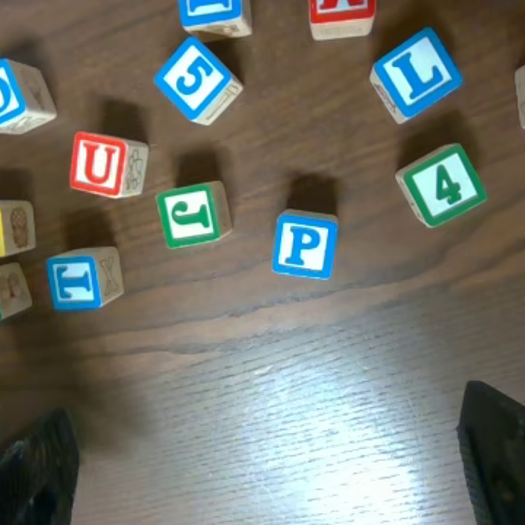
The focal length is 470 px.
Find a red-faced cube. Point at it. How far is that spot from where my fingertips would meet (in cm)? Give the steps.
Where the fingertips would meet: pixel (252, 434), depth ≈ 9.5 cm
Red-faced cube: pixel (110, 159), depth ≈ 24.8 cm
Forward = object depth − fingertip depth = 24.8 − 9.5 = 15.3 cm
Right of the fingertips ≈ -7.5 cm
Down from the fingertips ≈ -8.8 cm
Straight-line distance = √(forward² + right² + down²) = √(15.3² + (-7.5)² + (-8.8)²) = 19.2 cm
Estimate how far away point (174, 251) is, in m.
0.284
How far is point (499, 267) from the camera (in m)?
0.254
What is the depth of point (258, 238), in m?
0.274
